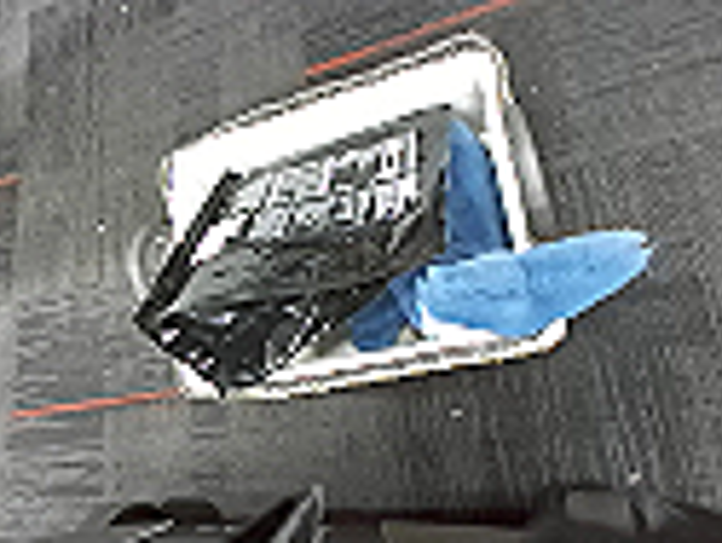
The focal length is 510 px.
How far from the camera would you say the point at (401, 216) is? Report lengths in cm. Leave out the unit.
40.1
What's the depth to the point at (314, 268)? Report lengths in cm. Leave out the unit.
38.8
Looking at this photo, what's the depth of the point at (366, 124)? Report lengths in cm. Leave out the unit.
55.2
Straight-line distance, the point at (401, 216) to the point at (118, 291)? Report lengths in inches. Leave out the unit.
24.0
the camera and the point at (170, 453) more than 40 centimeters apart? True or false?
True.
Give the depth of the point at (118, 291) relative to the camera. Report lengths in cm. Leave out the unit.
83.6
